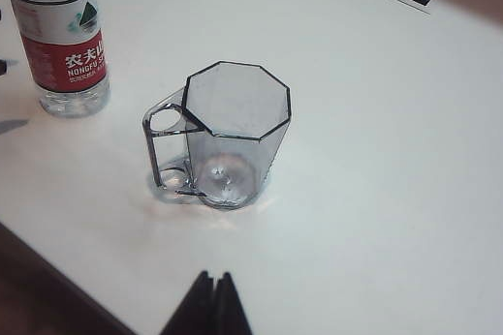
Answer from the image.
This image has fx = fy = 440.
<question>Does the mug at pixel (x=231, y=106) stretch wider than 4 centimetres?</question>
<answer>yes</answer>
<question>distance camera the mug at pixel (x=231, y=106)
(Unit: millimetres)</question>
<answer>356 millimetres</answer>
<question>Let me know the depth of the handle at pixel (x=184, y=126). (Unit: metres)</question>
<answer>0.298 metres</answer>
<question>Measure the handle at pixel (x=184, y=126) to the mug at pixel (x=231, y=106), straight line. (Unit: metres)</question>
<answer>0.066 metres</answer>
